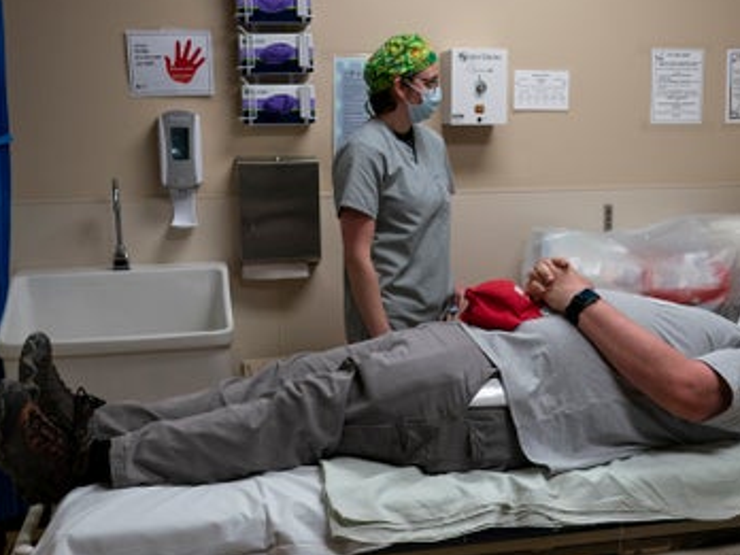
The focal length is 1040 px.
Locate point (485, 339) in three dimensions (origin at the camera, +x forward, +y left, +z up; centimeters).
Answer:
(207, -23, -12)

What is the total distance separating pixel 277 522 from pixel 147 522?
206 mm

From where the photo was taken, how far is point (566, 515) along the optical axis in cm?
181

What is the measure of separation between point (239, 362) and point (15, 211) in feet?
2.74

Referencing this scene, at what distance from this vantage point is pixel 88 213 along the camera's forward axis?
3.34 metres

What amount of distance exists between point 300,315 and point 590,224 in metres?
1.08

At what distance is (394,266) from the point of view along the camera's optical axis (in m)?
2.92

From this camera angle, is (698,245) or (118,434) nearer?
(118,434)

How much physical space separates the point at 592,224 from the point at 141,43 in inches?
64.4

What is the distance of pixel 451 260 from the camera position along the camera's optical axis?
3562 millimetres

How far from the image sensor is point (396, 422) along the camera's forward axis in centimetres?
192

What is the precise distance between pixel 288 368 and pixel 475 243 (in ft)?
5.29

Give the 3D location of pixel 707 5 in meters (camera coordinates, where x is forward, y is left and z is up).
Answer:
(3.68, -1.20, 0.97)

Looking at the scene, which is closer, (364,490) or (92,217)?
(364,490)

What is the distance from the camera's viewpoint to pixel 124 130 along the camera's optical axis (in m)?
3.34

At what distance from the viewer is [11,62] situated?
10.7 ft

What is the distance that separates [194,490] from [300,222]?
5.54ft

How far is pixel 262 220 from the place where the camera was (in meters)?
3.37

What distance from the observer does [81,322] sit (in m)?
3.32

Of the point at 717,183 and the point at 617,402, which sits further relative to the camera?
the point at 717,183

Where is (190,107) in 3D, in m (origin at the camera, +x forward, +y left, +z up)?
(3.35, 0.56, 0.53)
